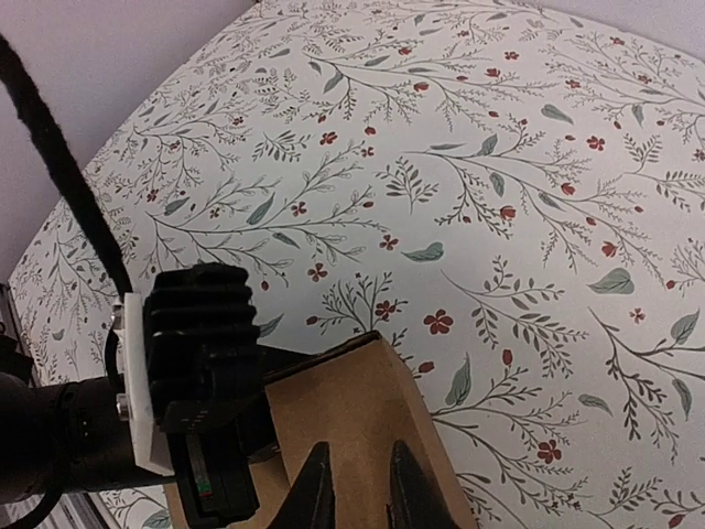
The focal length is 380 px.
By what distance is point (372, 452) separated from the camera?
113 mm

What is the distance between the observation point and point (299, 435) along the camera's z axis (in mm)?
122

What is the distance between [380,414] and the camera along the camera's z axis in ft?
0.388

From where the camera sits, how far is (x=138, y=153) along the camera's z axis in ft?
1.402

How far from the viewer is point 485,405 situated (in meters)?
0.197

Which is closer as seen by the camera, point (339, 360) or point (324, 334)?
point (339, 360)

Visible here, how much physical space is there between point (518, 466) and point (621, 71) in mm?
376

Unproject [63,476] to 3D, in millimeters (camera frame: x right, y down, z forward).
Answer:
(-130, 96, 114)

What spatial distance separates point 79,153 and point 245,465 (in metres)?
0.607

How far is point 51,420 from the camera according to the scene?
0.391ft

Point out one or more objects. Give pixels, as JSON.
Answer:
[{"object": "black cable", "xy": [55, 165]}]

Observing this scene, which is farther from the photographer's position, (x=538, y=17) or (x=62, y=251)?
(x=62, y=251)

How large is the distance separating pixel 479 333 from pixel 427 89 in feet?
0.776

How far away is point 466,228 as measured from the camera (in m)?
0.252

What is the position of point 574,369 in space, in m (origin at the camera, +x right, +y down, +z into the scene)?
(0.130, 0.064, 0.190)

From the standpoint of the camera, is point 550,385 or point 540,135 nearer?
point 550,385

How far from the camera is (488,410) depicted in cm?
19.5

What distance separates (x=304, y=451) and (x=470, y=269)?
0.163 m
